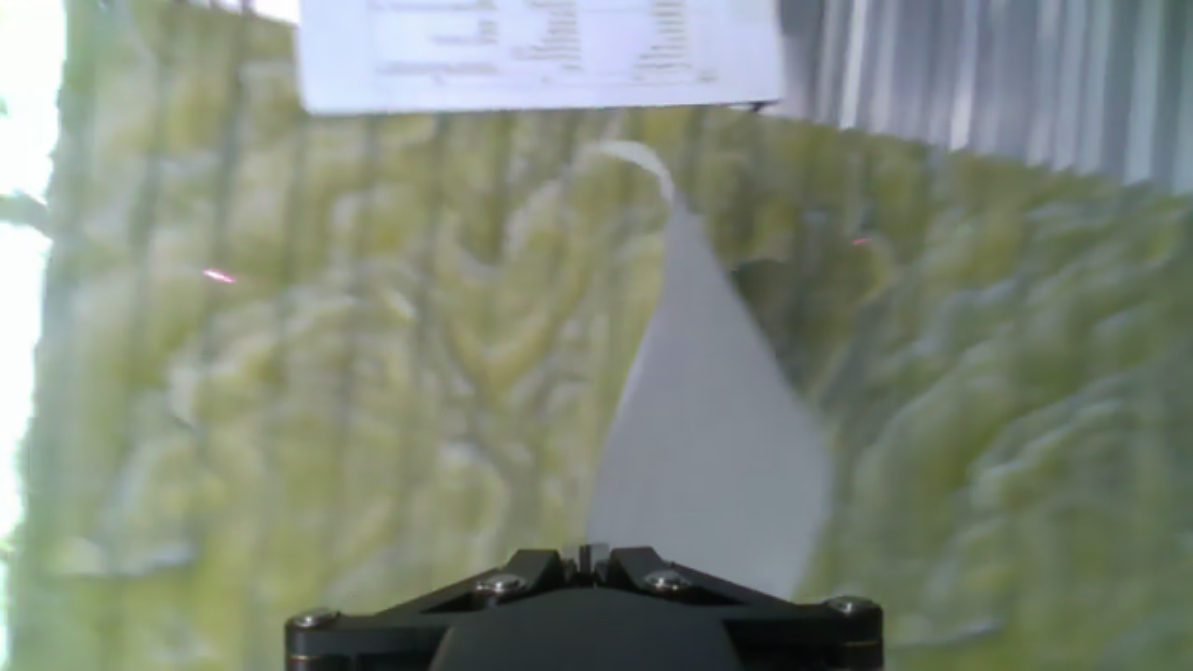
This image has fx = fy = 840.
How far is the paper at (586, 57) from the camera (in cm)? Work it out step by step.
Actual size ≈ 30.1 cm
Edge pixels: (299, 57), (781, 57)
Size in pixels = 781 - 299 = 482 px
Distance from the camera = focal length · actual size / size in pixels = 840 · 30.1 / 482 = 52.5 cm
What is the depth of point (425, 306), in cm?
51.4
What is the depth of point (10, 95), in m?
0.48
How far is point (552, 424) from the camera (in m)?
0.53
